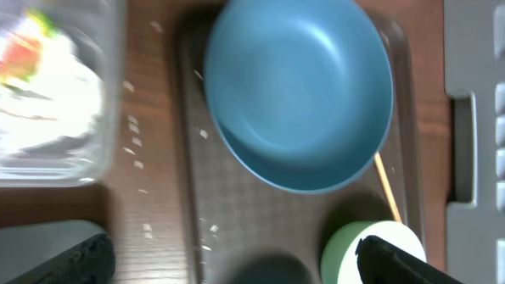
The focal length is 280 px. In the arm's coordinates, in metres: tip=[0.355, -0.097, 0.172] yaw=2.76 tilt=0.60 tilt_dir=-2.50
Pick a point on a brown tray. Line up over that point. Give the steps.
Brown tray: pixel (260, 228)
Where the gripper would land: (170, 195)
Gap right in the picture ≈ 0.093 m
Gap up in the picture ≈ -0.036 m
Picture right, in the arm's axes = (cos(yaw), sin(yaw)) = (cos(2.76), sin(2.76)) = (-0.928, 0.372)
Picture up, in the arm's axes = (-sin(yaw), cos(yaw)) = (-0.372, -0.928)
Move = gap right · picture right + gap up · picture up = 0.093 · (-0.928, 0.372) + (-0.036) · (-0.372, -0.928) = (-0.073, 0.068) m
Goal = tip + move = (0.355, -0.097) + (-0.073, 0.068) = (0.282, -0.029) m
Distance to move = √((-0.073)² + 0.068²) = 0.100 m
Lined up before moving (within 0.02 m)? 0.100 ≥ 0.02, so no
